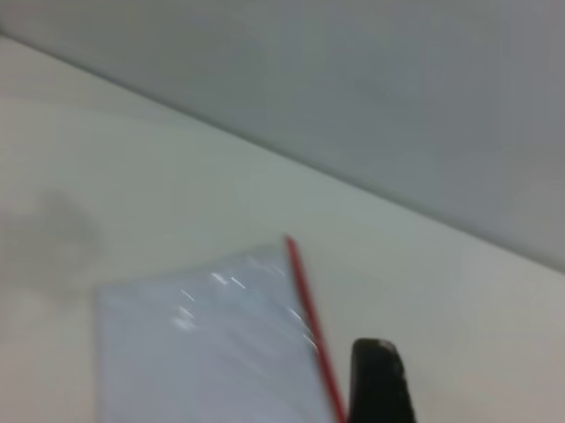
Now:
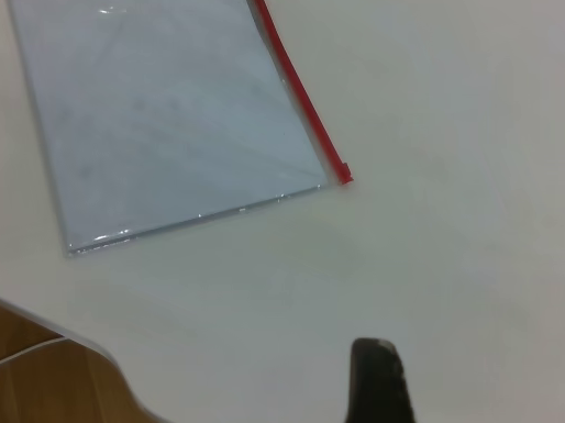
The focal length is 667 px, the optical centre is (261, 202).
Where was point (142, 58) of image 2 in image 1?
[204, 380]
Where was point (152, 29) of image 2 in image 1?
[216, 347]
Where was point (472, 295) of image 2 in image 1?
out of view
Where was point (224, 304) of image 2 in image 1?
out of view
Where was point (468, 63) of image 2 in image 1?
[516, 400]
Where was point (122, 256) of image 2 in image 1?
out of view
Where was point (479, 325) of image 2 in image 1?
out of view
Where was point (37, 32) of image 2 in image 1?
[115, 348]
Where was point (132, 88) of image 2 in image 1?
[192, 414]
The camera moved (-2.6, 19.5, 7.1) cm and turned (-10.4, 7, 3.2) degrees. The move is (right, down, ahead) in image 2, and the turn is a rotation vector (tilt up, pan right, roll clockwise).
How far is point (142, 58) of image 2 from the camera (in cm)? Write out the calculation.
Match in image 1: (204, 380)
Lens distortion: small
Corrected for the turn = (204, 380) rotated by (10.4, -7, -3.2) degrees = (130, 262)
Parallax in y = 262 - 58 = 204 px
Pixels from centre = 262 - 202 = 60 px
Depth = (focal length * move down - pixels from centre * move ahead) / parallax = (667 * 19.5 - 60 * 7.1) / 204 = (13006.5 - 426) / 204 = 12580.5 / 204 = 61.7 cm
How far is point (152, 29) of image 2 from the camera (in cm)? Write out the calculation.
Match in image 1: (216, 347)
Lens distortion: small
Corrected for the turn = (216, 347) rotated by (10.4, -7, -3.2) degrees = (140, 229)
Parallax in y = 229 - 29 = 200 px
Pixels from centre = 229 - 202 = 27 px
Depth = (focal length * move down - pixels from centre * move ahead) / parallax = (667 * 19.5 - 27 * 7.1) / 200 = (13006.5 - 191.7) / 200 = 12814.8 / 200 = 64.1 cm
